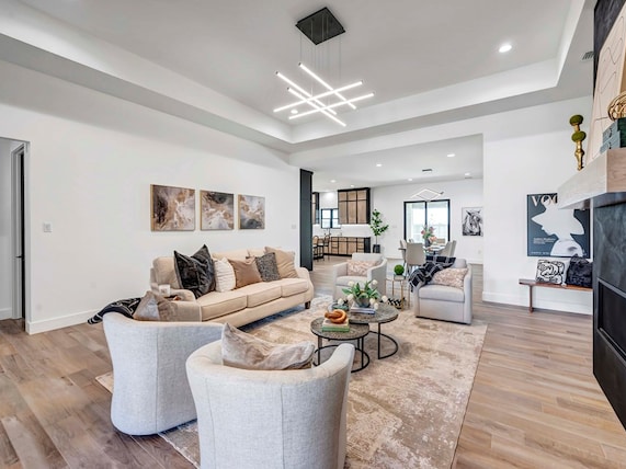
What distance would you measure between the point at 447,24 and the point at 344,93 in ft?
6.50

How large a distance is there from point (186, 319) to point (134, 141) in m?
3.23

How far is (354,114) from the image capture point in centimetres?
567

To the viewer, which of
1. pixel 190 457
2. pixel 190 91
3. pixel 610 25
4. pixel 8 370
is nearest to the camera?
pixel 190 457

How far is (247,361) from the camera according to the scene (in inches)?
50.4

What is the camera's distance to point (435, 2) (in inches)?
116

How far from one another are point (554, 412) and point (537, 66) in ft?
14.1

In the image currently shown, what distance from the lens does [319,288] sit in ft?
20.2

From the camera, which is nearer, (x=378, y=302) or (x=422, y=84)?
(x=378, y=302)

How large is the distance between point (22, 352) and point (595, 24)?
6175 millimetres

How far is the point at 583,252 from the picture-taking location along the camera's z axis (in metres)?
4.26

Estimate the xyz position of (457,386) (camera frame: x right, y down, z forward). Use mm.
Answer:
(1178, 1236, 2401)

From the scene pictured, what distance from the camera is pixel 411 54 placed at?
3.85 m

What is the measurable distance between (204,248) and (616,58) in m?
4.14

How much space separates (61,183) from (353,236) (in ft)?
32.1

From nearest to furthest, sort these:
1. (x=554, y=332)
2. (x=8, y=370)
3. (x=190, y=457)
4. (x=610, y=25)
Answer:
(x=190, y=457)
(x=610, y=25)
(x=8, y=370)
(x=554, y=332)

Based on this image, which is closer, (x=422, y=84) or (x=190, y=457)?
(x=190, y=457)

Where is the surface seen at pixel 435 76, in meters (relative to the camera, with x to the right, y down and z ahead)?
(1.83, -2.36, 4.39)

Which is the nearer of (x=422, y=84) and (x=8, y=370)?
(x=8, y=370)

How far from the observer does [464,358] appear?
9.47ft

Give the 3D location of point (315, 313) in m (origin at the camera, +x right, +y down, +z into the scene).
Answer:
(0.03, 1.17, 4.38)

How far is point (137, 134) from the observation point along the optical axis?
449 centimetres

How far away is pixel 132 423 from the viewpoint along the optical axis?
184 cm
